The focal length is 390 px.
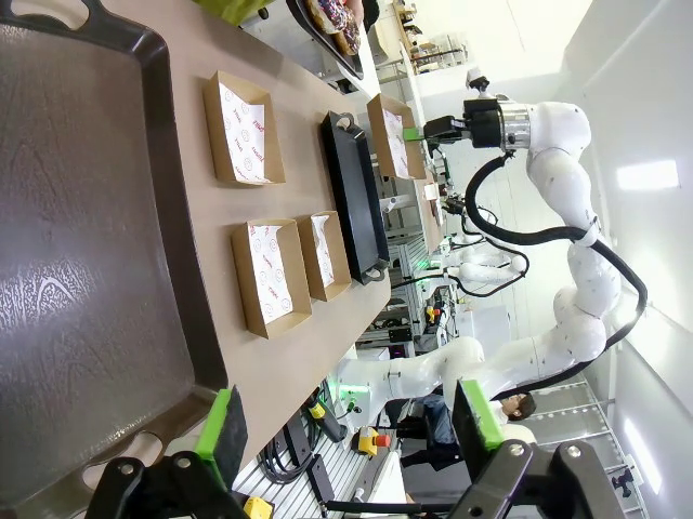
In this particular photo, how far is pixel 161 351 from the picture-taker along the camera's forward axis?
32.3 cm

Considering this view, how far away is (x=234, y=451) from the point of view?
0.109m

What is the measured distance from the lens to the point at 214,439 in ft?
0.327

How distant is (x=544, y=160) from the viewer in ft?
2.030

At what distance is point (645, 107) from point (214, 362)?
334.2cm

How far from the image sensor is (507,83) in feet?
12.256

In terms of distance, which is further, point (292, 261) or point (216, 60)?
point (292, 261)

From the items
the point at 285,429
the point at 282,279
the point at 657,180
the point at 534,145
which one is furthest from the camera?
the point at 657,180

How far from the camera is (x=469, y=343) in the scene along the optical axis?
0.985 m

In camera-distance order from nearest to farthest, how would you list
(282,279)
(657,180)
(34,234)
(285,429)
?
(34,234) < (282,279) < (285,429) < (657,180)

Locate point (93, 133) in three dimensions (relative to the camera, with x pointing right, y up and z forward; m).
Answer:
(-0.216, 0.113, 0.274)

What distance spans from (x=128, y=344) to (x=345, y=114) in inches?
31.83

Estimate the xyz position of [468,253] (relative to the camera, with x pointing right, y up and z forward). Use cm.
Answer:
(86.8, 8.0, 269.7)

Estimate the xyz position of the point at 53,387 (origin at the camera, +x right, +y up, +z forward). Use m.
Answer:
(-0.207, -0.087, 0.213)

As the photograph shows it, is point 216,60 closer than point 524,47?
Yes

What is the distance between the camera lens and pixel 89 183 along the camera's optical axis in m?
0.269

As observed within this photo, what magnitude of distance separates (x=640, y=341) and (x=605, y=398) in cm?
123.2

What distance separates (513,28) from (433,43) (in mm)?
918

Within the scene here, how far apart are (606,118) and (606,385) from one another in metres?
2.942

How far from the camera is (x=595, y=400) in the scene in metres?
3.975

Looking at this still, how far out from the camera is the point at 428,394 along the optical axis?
3.281 feet

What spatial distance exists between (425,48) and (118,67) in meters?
4.196

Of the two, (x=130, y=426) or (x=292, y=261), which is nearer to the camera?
(x=130, y=426)
